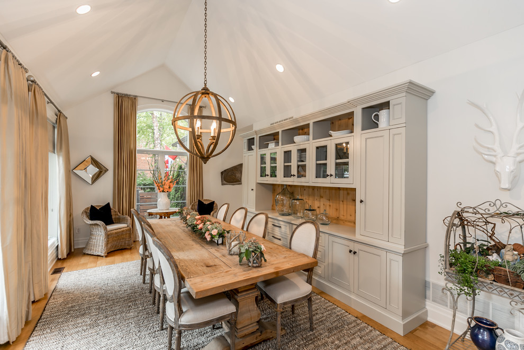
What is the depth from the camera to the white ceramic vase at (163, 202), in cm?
495.3
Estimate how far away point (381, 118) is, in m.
2.553
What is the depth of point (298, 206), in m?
3.922
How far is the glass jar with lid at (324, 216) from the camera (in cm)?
337.1
